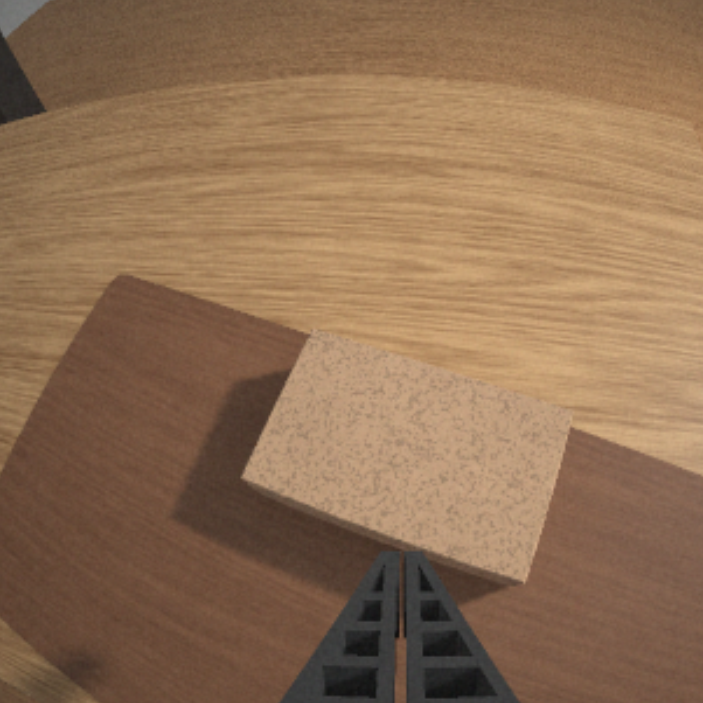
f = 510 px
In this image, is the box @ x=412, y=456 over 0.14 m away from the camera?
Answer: yes
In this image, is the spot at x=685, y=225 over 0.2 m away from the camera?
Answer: yes
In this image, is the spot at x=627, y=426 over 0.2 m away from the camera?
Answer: yes
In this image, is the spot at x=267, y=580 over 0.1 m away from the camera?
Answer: yes
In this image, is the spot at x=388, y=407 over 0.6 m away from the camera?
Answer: no
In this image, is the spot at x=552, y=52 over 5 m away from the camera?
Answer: no
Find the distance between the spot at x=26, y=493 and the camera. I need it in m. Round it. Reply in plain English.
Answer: About 0.30 m from the camera.
